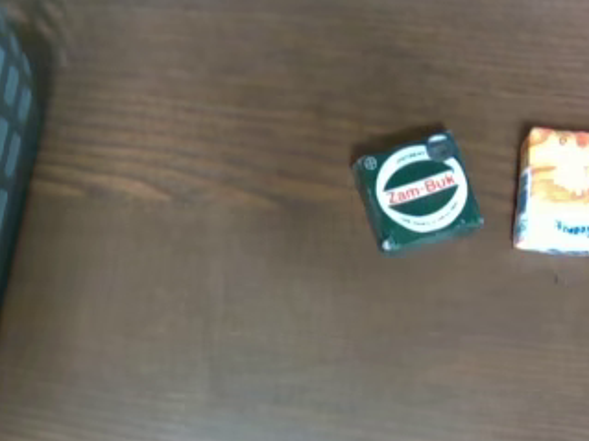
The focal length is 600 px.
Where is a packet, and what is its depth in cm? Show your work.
Position in the image: (565, 220)
Edges: (563, 254), (574, 133)
Apparent size = √((574 - 563)² + (254 - 133)²) = 121 px
Physical size ≈ 7.6 cm
Depth = focal length × physical size / apparent size = 600 × 7.6 / 121 = 37.7 cm
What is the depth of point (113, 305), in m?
0.401
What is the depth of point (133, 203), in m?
0.409
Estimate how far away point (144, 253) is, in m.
0.404
